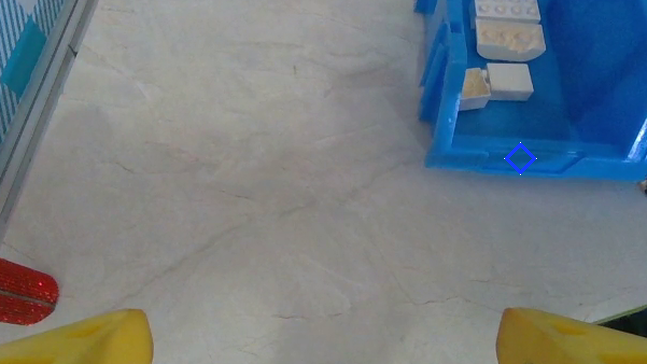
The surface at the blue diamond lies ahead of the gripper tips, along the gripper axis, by 22 centimetres.
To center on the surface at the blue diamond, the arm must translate right.
